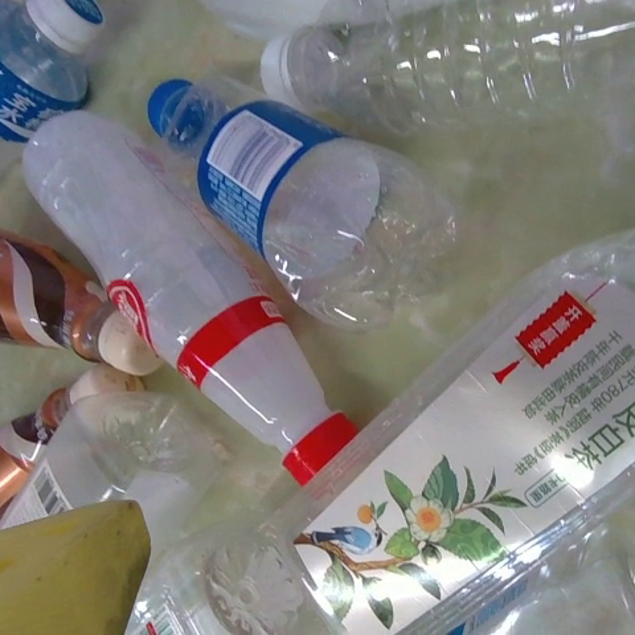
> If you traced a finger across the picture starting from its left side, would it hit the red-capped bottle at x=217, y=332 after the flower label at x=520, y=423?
no
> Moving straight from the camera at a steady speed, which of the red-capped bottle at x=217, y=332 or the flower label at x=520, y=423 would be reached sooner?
the flower label
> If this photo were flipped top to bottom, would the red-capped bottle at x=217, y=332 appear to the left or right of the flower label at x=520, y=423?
left
